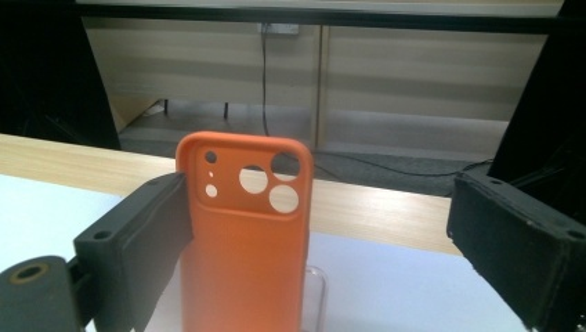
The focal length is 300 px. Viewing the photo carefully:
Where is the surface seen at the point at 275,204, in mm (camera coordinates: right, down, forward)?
(-20, 45, 351)

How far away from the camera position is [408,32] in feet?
3.80

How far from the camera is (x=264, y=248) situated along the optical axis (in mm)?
173

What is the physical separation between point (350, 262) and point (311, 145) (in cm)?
138.0

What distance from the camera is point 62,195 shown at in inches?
13.17

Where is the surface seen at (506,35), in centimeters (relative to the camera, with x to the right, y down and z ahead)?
(79.0, -48.0, 110.0)

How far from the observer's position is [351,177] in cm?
146.7

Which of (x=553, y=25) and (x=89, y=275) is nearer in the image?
(x=89, y=275)

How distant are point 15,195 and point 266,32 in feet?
3.62

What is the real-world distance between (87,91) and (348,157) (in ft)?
3.97

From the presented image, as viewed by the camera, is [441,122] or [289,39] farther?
[441,122]

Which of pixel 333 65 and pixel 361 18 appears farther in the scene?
pixel 333 65

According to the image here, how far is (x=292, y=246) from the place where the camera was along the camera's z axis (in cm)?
17.1

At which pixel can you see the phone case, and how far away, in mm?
(245,235), 173 mm

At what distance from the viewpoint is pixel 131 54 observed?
1.42m

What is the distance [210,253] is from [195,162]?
5.5cm

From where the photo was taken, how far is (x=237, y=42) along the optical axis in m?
1.29

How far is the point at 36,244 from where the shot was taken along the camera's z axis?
0.924 ft
